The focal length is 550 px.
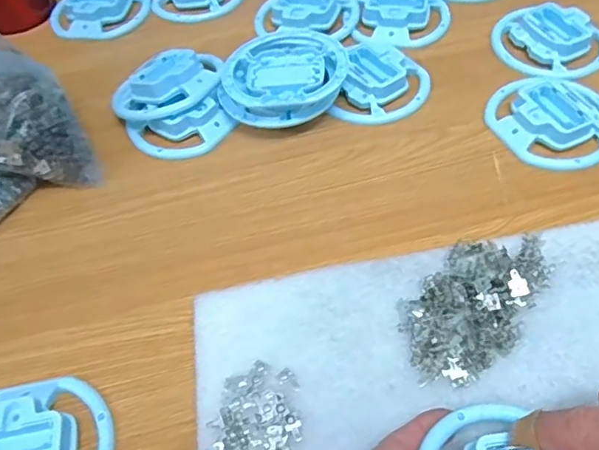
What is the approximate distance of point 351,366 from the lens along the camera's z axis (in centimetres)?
33.5

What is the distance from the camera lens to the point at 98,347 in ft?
1.22

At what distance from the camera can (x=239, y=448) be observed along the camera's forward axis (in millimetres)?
307

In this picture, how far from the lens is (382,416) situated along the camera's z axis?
0.31 metres

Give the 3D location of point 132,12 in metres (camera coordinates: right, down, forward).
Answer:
(-0.181, -0.231, 0.613)

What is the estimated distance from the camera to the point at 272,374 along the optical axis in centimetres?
33.6

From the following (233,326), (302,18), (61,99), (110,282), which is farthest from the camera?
(302,18)

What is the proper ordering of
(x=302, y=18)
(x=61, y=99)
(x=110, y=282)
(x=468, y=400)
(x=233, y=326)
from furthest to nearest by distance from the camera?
(x=302, y=18) > (x=61, y=99) > (x=110, y=282) > (x=233, y=326) > (x=468, y=400)

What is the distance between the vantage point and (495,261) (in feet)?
1.19

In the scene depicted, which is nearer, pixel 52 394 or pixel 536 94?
pixel 52 394

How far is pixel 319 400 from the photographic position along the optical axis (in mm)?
323

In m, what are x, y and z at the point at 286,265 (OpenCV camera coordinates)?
(-0.009, 0.029, 0.391)

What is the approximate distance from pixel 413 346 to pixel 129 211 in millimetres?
243

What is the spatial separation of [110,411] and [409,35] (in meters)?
0.42

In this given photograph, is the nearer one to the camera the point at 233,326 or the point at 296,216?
the point at 233,326

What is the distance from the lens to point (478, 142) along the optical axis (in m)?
0.45

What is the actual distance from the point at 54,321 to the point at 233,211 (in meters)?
0.15

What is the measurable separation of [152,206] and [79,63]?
8.93 inches

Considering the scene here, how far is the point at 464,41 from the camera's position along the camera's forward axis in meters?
0.54

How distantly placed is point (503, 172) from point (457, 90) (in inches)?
4.09

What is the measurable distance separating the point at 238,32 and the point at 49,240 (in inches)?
11.83

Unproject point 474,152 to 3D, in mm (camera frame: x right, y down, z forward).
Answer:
(144, -59, 446)

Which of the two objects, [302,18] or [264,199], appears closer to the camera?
[264,199]
